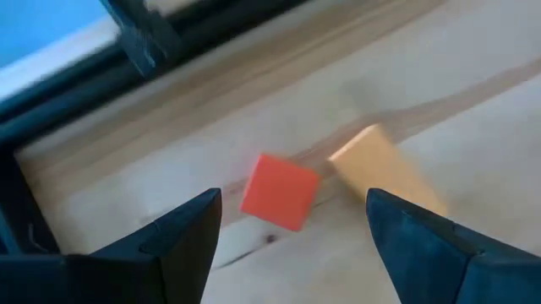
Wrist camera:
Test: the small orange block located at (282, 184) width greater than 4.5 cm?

no

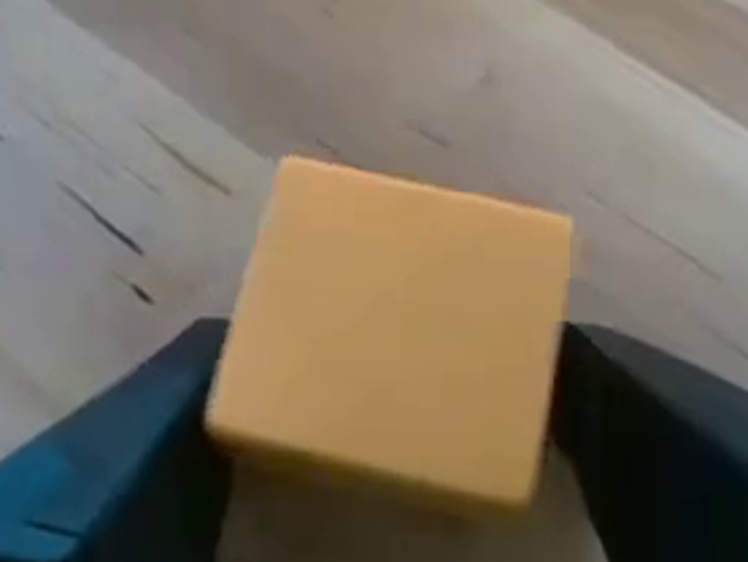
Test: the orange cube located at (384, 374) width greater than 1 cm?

yes

